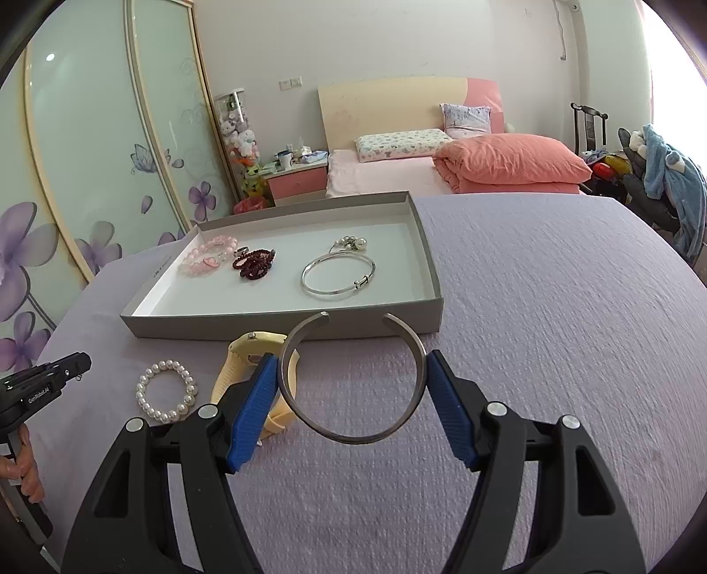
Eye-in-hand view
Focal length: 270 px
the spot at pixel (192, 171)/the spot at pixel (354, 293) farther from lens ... The spot at pixel (192, 171).
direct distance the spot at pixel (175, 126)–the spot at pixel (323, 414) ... 193 centimetres.
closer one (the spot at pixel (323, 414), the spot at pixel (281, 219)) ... The spot at pixel (323, 414).
